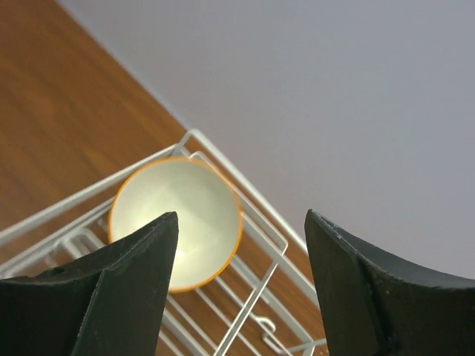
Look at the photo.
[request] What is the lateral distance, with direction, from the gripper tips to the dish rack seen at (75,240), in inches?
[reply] left: 6.6in
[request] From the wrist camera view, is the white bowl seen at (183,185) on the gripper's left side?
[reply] yes
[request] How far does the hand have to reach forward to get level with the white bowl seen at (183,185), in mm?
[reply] 86mm
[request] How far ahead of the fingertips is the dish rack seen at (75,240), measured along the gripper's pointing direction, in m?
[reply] 0.058m
